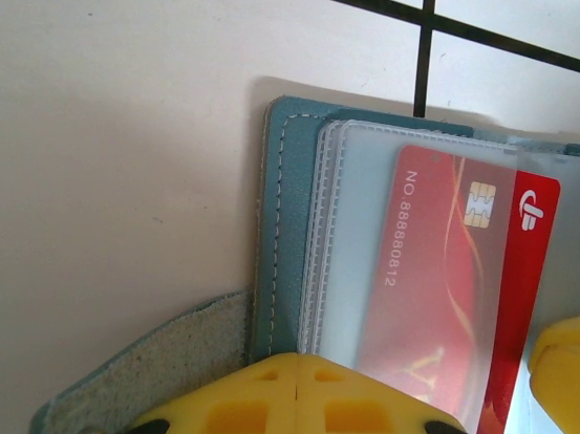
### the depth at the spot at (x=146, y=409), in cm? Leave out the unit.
6.9

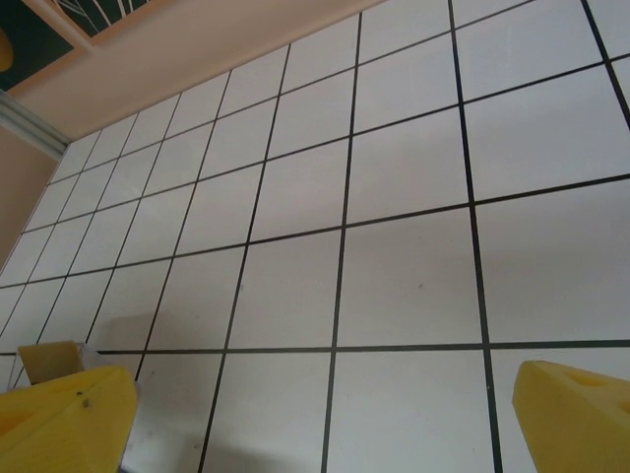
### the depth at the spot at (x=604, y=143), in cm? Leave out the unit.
24.8

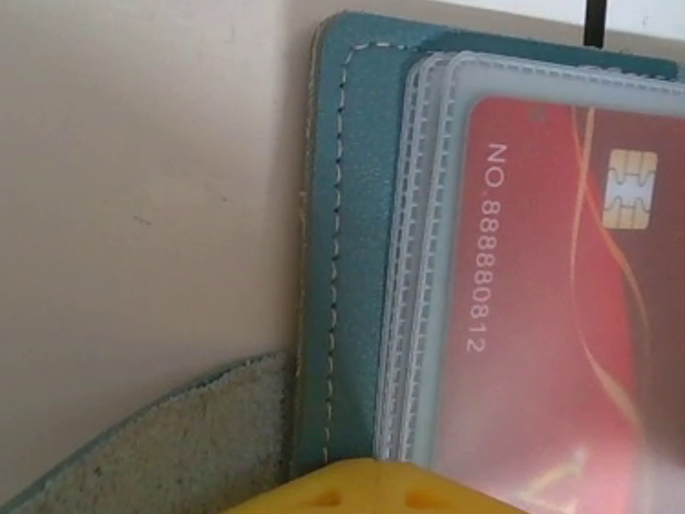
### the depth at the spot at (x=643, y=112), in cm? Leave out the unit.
9.5

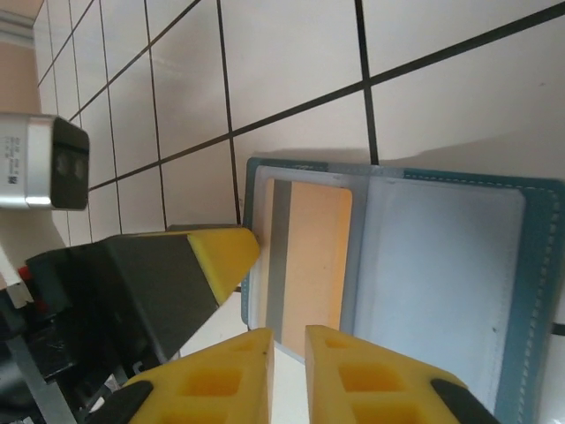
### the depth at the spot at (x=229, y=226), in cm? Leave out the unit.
22.8

